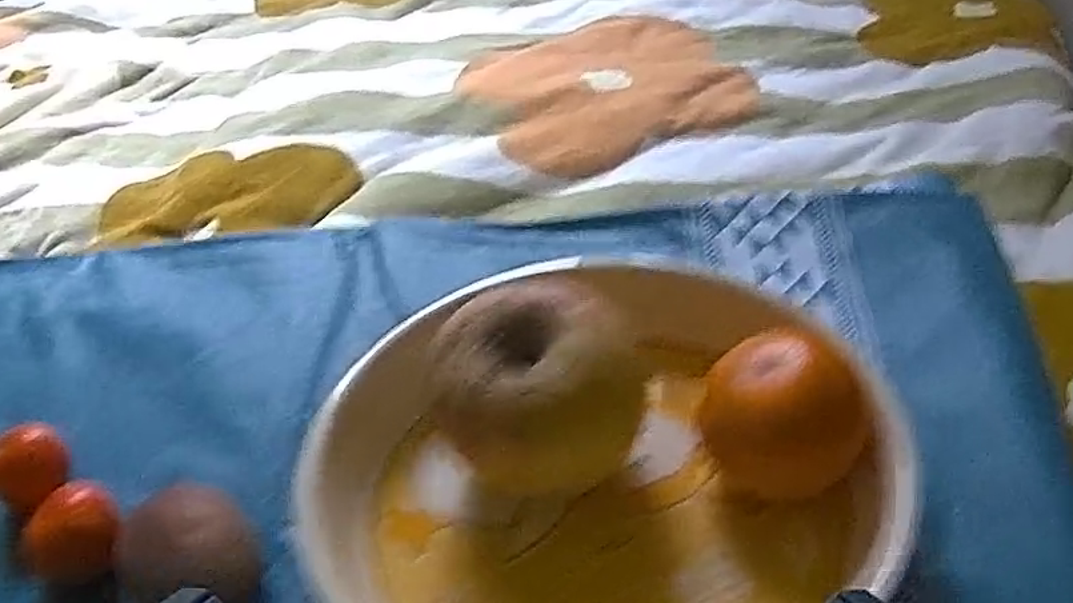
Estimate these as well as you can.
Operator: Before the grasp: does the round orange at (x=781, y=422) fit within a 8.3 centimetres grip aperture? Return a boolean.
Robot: True
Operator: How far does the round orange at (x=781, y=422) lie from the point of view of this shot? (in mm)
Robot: 307
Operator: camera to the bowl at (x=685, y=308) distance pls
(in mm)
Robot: 385
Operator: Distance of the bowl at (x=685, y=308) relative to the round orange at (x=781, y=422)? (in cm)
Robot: 9.0
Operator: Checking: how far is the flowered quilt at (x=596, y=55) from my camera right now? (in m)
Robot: 0.974
